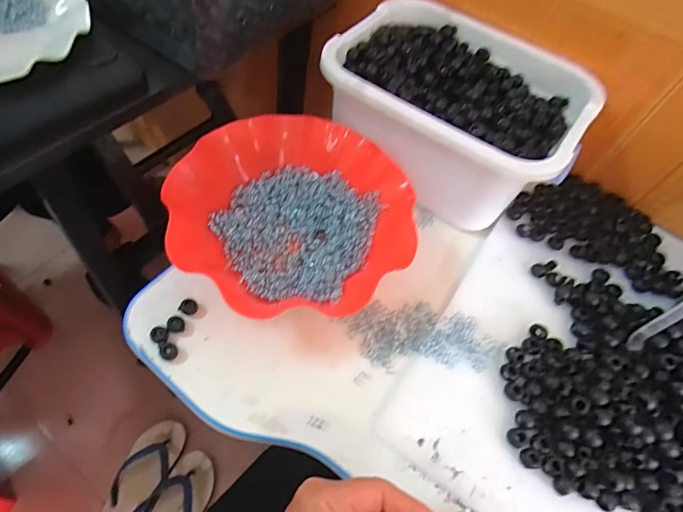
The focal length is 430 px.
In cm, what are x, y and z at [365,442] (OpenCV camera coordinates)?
(1.9, 15.1, 35.2)

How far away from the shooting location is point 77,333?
97.8 cm

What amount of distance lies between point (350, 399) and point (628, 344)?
25.7 centimetres

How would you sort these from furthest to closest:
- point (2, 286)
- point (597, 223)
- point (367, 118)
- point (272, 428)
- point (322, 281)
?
point (2, 286)
point (597, 223)
point (367, 118)
point (322, 281)
point (272, 428)

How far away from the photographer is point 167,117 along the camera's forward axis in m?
1.26

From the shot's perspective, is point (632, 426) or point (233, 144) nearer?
point (632, 426)

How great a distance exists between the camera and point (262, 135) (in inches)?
17.71

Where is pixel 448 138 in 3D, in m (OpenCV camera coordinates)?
(0.095, -0.106, 0.398)

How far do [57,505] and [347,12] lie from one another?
1.04 m

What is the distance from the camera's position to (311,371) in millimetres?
377

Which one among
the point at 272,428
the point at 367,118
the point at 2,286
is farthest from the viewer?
the point at 2,286

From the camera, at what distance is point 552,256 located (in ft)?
1.53

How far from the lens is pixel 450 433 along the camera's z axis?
35.9 cm

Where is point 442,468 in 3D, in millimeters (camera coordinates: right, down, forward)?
(78, 167, 346)

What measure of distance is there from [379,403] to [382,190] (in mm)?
204

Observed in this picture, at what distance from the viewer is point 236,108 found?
2.035 feet

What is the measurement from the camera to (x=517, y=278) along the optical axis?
17.56 inches

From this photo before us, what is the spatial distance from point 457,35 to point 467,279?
27.8 cm

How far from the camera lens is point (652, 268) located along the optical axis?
0.48 metres

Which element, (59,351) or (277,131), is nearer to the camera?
(277,131)

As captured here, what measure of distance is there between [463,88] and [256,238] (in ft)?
0.93

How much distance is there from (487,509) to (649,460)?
125mm

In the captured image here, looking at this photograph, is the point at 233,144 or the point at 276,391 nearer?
the point at 276,391
